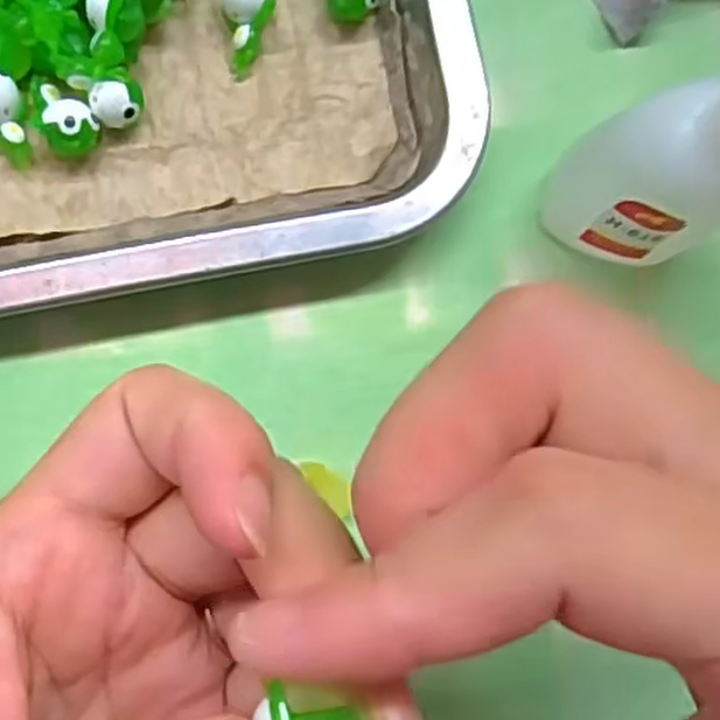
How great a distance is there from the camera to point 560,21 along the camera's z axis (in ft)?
0.905

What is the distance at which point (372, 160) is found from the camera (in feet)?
0.831

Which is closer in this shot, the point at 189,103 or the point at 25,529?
the point at 25,529

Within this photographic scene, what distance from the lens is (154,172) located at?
24.1 cm

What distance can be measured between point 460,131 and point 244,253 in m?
0.069

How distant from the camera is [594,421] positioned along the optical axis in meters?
0.103

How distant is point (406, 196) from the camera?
0.235 m

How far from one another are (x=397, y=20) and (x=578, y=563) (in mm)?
201

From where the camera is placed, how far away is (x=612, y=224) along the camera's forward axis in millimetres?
247

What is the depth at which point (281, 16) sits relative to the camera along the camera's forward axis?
0.837 ft

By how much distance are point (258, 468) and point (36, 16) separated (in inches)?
6.26

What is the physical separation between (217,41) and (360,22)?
1.65 inches

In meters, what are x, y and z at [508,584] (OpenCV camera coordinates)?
(0.016, 0.025, 0.091)

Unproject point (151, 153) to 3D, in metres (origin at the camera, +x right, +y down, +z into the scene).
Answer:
(-0.062, -0.058, 0.241)

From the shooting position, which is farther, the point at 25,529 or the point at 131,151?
the point at 131,151

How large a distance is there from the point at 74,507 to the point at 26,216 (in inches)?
5.03

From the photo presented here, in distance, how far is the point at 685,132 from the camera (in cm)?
21.3

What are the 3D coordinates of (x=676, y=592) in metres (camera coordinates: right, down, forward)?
(0.033, 0.025, 0.092)

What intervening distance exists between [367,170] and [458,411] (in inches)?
6.27

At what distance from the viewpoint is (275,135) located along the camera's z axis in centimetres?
24.9
